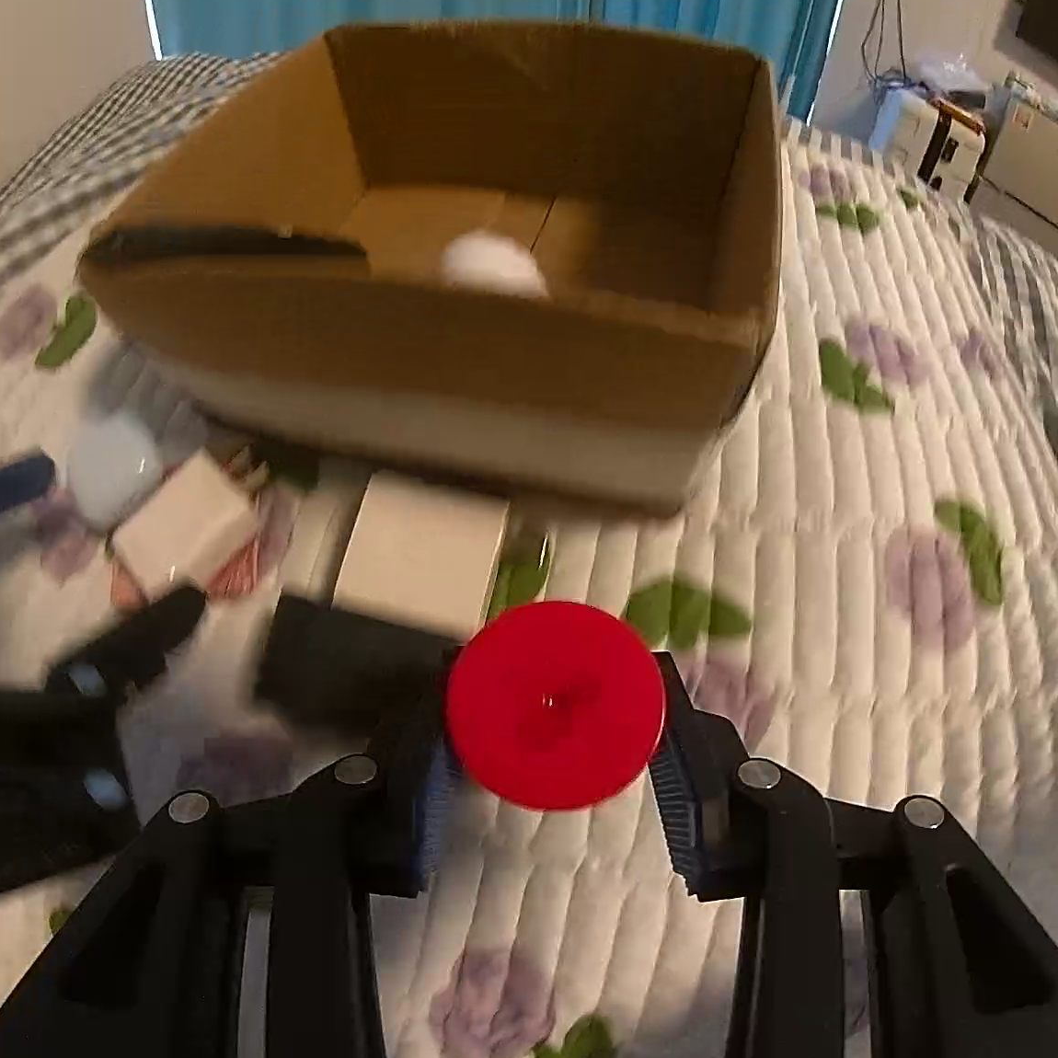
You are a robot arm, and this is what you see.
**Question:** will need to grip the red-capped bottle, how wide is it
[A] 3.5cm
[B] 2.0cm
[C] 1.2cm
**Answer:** A

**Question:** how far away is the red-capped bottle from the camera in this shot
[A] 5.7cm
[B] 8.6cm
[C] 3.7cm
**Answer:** B

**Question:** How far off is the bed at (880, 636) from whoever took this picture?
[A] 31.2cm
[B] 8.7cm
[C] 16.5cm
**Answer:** C

